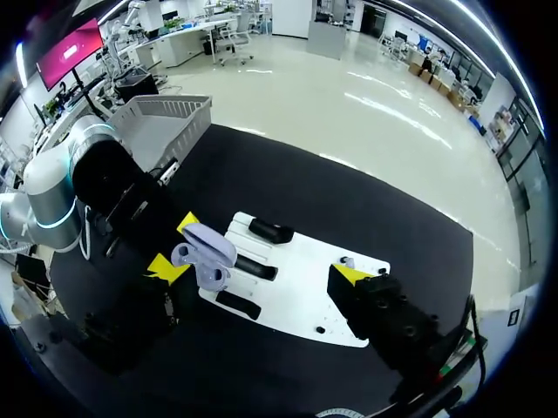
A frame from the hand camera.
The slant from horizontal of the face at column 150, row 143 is 1 deg.
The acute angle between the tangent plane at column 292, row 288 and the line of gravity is 90 deg.
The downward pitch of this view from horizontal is 65 deg.
